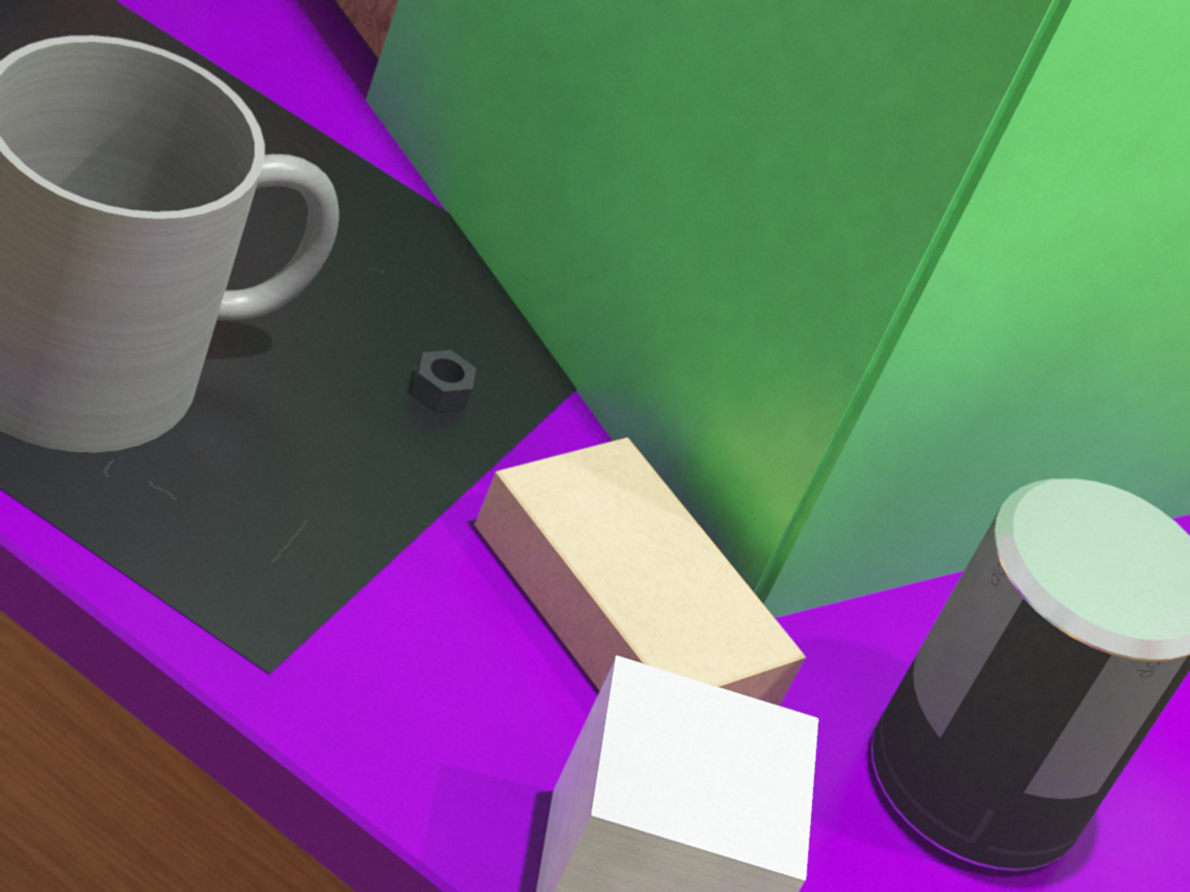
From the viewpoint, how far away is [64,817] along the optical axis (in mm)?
1572

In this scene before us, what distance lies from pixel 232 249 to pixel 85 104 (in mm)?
76

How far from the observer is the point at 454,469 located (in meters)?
0.96

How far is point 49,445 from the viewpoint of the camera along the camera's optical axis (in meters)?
0.91

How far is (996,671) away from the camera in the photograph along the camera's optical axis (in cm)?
85.9

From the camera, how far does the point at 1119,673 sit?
33.16 inches

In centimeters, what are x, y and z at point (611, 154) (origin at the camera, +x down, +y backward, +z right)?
(-9.9, -97.4, 0.6)

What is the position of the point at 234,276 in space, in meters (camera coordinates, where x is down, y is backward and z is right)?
(-0.060, -1.001, -0.126)

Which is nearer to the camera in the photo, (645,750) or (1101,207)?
(645,750)

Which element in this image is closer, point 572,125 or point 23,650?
point 572,125

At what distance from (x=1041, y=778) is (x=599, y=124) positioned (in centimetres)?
27.1

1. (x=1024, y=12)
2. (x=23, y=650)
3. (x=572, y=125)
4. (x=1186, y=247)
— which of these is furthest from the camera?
(x=23, y=650)

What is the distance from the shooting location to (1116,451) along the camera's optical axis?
100.4 cm

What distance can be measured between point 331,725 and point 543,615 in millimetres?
92

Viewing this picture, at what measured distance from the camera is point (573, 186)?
996 millimetres

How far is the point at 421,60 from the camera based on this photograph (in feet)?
3.49

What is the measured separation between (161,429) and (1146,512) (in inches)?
12.44
